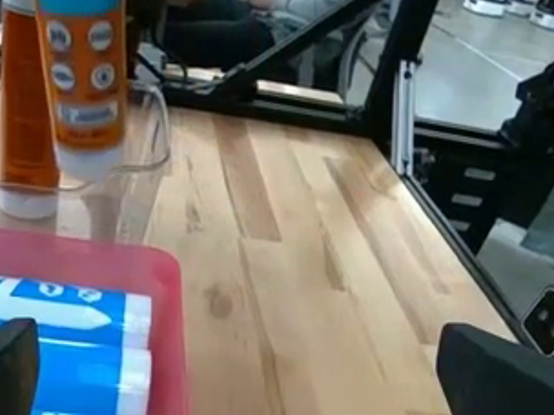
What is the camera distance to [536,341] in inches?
19.28

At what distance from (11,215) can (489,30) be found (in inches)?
181.84

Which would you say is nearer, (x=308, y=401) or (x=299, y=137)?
(x=308, y=401)

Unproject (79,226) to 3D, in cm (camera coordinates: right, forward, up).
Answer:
(-12.8, 37.0, -1.2)

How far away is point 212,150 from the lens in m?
0.698

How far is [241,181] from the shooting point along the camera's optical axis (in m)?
0.642

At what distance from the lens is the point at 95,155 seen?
1.150 ft

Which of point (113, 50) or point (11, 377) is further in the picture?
point (113, 50)

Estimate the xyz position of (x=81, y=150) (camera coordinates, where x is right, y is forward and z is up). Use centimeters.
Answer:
(-11.8, 34.6, 3.5)

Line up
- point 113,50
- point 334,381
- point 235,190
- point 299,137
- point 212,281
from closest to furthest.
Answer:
1. point 113,50
2. point 334,381
3. point 212,281
4. point 235,190
5. point 299,137

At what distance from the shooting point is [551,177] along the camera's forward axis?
96.8cm

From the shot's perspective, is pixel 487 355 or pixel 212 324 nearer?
pixel 487 355

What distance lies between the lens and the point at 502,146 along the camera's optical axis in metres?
0.920

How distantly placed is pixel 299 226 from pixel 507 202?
0.497 meters

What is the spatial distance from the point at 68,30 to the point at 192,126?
44.1 cm

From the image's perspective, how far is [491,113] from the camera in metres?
3.112

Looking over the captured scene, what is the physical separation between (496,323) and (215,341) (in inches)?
10.06

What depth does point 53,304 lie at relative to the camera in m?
0.321

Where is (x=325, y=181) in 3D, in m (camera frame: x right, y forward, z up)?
(0.053, 0.697, 0.029)

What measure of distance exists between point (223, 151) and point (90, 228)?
0.341 metres

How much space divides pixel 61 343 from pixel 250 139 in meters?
0.486

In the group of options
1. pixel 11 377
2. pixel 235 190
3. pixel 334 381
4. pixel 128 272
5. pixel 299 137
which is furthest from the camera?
pixel 299 137

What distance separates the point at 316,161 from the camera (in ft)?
2.451
